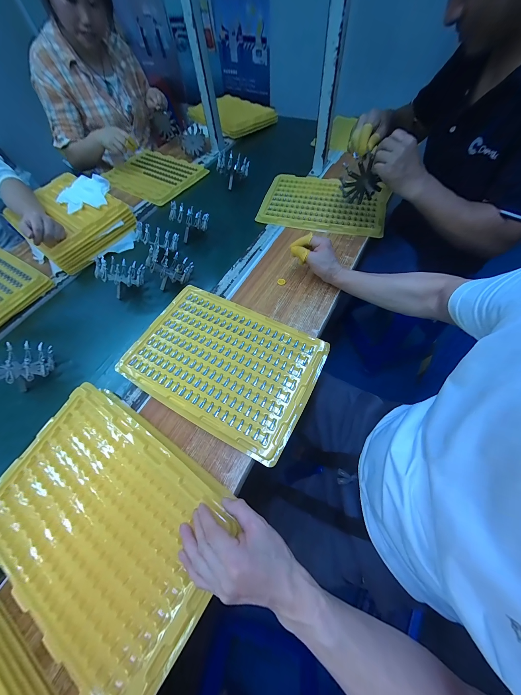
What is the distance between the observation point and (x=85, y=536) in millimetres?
336

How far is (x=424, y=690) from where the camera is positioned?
22.9 cm

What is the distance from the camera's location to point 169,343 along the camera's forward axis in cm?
49.9

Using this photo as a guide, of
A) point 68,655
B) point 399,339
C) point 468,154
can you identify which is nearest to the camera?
point 68,655

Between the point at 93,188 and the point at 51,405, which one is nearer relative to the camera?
the point at 51,405

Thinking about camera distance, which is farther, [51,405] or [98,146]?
[98,146]

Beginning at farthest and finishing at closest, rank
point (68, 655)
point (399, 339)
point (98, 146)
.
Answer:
point (399, 339) > point (98, 146) > point (68, 655)

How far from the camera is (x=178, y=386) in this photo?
1.483ft

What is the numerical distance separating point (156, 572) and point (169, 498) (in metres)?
0.09

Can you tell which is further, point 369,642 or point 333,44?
point 333,44

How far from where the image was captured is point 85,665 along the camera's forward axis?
28.5 centimetres

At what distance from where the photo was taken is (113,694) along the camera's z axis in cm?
27.1

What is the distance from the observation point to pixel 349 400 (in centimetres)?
56.5

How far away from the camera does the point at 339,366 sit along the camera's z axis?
4.418 ft

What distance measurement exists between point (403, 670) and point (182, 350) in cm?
51.6

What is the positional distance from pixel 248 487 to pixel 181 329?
1.467ft

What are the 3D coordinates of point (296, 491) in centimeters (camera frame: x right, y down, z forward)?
(8.9, 35.7, 57.0)

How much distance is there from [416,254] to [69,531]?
2.992ft

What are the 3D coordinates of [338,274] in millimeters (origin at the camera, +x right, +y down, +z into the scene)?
(175, -165, 517)

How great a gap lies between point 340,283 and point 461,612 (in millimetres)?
509

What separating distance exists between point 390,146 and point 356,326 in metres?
0.88

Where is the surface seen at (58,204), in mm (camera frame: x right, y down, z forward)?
(-661, -468, 751)

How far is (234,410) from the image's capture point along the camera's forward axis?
0.42m
